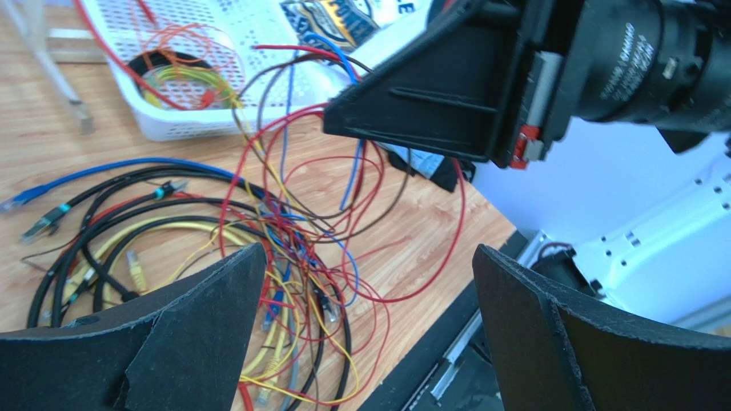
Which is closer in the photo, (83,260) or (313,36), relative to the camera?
(83,260)

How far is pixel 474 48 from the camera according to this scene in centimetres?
15.8

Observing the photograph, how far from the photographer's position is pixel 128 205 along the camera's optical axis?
0.37 metres

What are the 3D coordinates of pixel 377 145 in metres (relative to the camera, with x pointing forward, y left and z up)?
(0.708, -0.012, 0.120)

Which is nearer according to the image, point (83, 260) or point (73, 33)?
point (83, 260)

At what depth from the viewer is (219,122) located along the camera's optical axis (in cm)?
41.9

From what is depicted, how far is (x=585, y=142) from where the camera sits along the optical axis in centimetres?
68.8

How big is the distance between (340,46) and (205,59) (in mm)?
223

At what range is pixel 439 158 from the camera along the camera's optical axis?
0.73 meters

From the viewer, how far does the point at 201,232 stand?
16.40 inches

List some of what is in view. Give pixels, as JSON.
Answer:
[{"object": "cables", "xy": [283, 248]}]

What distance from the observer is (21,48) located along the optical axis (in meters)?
0.46

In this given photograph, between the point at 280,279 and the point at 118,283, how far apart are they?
15.3 cm

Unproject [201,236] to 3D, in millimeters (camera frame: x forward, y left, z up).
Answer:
(414, 190, -30)

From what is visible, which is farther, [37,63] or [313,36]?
[313,36]

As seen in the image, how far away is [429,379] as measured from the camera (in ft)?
1.43

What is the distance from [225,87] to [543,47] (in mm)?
496

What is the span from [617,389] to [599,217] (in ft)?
2.56
